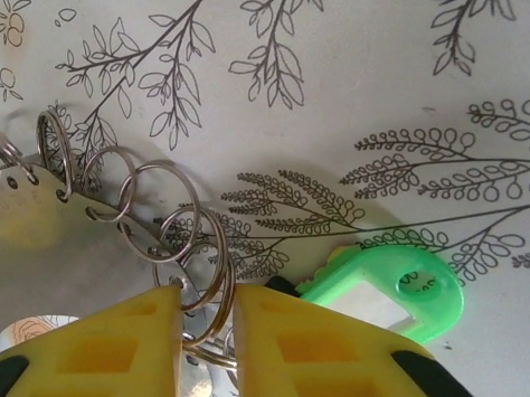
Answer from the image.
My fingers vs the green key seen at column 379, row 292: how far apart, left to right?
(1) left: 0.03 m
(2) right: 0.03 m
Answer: 2
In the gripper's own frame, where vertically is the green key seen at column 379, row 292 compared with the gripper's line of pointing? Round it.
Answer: up: 0.01 m
